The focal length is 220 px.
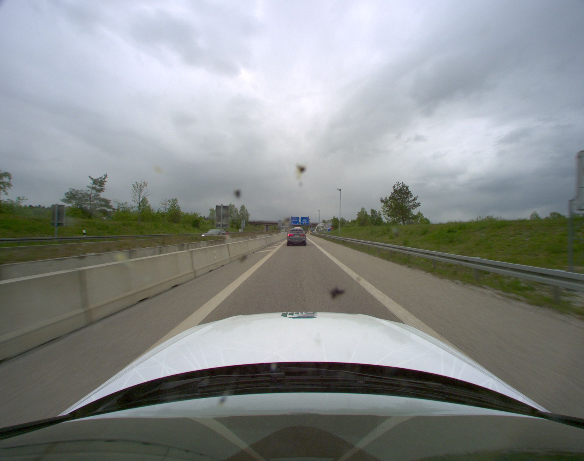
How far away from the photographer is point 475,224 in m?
15.2

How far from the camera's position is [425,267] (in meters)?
8.51

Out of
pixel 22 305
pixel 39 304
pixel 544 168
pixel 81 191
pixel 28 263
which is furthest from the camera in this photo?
pixel 81 191

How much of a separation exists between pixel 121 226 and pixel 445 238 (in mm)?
41886

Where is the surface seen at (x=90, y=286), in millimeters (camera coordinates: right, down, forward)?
(-3478, 953, 3687)

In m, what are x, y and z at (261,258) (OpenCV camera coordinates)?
(-1.91, 1.59, 12.15)

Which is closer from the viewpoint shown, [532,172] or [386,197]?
[532,172]

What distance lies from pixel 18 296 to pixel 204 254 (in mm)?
5243

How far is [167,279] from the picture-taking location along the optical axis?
573 centimetres

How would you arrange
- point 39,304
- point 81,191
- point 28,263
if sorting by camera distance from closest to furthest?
point 39,304 < point 28,263 < point 81,191

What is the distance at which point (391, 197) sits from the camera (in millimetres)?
36059

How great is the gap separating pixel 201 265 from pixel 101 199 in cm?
4212

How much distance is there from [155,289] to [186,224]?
60849mm

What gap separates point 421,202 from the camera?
33574mm

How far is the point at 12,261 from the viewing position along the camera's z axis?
204 inches

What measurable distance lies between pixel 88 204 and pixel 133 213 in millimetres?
15969

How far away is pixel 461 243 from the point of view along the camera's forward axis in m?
13.7

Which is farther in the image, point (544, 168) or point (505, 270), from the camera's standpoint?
point (544, 168)

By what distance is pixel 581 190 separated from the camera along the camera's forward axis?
19.3 feet

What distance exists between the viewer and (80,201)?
33999 mm

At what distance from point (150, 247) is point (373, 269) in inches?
375

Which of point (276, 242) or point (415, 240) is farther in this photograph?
point (276, 242)

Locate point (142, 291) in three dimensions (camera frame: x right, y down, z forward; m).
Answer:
(-3.35, 1.34, 4.78)
